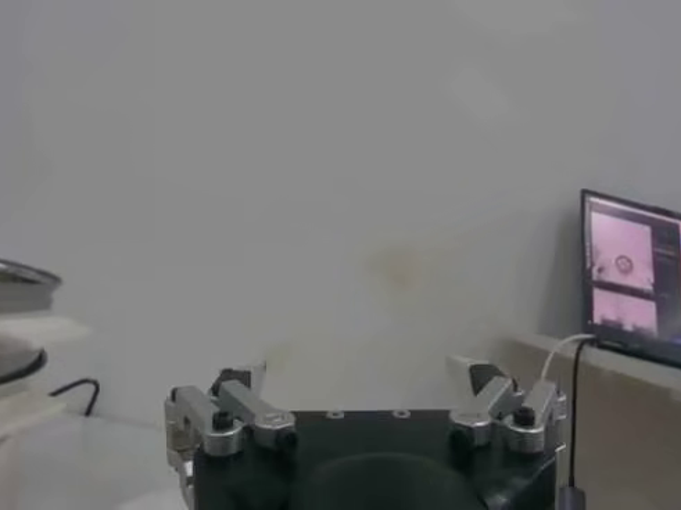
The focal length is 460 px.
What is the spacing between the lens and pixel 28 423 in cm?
31.3

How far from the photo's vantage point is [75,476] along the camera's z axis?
495mm

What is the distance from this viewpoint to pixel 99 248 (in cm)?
70.5

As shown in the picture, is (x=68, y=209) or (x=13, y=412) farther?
(x=68, y=209)

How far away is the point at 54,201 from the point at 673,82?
1.071 meters

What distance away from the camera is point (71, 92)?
2.378 feet

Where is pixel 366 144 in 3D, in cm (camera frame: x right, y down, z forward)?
(4.2, -17.6, 73.7)

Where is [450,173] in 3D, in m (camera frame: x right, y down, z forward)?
(0.178, -0.132, 0.748)

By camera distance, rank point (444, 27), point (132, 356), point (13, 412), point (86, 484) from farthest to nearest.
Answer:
1. point (444, 27)
2. point (132, 356)
3. point (86, 484)
4. point (13, 412)

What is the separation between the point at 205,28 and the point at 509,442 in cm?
78.3

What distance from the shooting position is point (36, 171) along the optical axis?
706mm

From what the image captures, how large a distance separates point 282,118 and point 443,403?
52.4cm

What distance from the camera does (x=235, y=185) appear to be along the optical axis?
715 mm

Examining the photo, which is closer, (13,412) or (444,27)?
(13,412)

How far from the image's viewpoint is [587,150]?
78.6 cm

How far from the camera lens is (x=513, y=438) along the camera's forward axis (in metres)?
0.155

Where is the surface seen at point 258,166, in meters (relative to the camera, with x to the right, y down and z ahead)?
(-0.128, -0.138, 0.718)

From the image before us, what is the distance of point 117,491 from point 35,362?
19.8 cm

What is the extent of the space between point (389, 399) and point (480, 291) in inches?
8.98

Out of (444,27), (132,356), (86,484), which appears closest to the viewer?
(86,484)

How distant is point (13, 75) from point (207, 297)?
0.470 metres

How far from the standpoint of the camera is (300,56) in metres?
0.742

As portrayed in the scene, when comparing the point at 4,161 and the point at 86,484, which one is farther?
the point at 4,161
